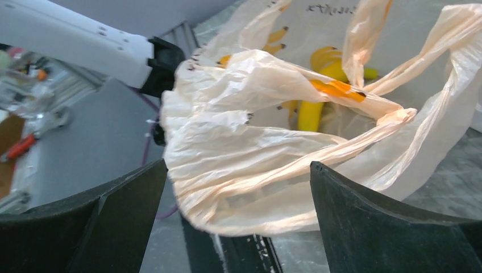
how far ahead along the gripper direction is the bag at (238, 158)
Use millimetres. 26 mm
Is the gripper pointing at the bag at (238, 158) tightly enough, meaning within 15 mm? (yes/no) no
